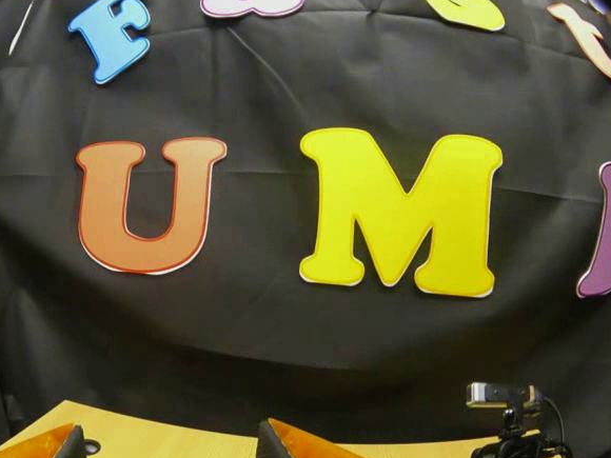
What distance separates the spot at column 256, row 271 from the camera?
503 mm

Is it the case that the spot at column 396, row 433 lies farther from the camera than the spot at column 212, row 443? Answer yes or no.
yes

Find the depth of the spot at column 99, row 190.
498 mm

Based on this photo, what's the distance between the spot at column 179, row 64 and the spot at column 212, row 443?
760 mm

